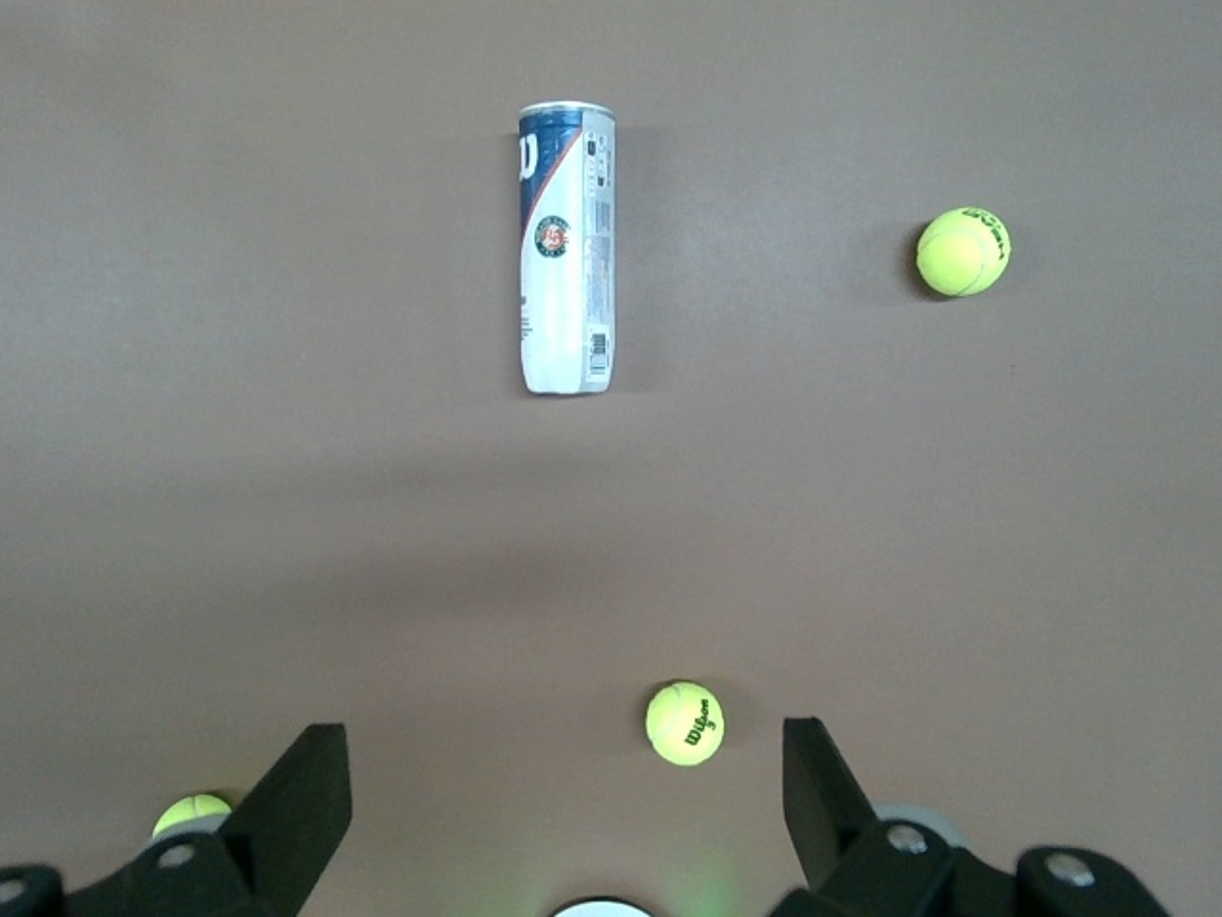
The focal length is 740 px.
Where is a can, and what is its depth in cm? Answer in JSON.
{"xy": [568, 251], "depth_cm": 54.5}
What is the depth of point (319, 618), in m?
0.670
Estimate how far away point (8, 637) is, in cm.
67.7
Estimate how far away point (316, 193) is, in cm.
60.7
